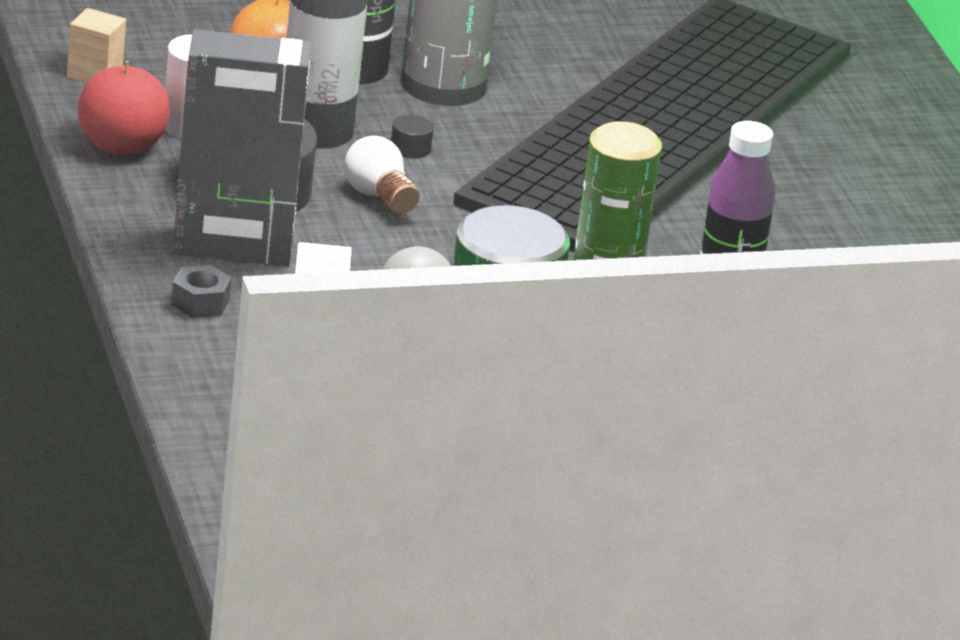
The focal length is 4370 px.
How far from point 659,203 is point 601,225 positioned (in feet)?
0.559

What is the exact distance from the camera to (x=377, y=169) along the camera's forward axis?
10.939 ft

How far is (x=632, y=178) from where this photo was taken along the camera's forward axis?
3200 millimetres

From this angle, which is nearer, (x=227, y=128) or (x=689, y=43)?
(x=227, y=128)

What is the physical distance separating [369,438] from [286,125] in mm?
492

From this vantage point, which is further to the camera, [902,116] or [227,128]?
[902,116]

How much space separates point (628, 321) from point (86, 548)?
139.6 cm

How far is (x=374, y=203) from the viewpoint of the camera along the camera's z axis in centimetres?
335.8

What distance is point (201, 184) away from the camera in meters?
3.229

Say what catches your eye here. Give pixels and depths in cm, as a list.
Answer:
- can [618, 192]: 320.6 cm
- keyboard [669, 98]: 351.7 cm

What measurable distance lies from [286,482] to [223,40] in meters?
0.531

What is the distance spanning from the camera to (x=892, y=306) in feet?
9.246

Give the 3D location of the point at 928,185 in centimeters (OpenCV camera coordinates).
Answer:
(35.7, -10.7, 347.4)

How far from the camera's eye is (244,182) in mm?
3227

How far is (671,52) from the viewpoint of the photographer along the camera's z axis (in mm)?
3586

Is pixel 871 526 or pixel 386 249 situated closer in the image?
pixel 871 526

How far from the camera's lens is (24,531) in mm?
4041

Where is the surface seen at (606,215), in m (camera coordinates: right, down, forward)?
(0.093, -0.077, 3.217)
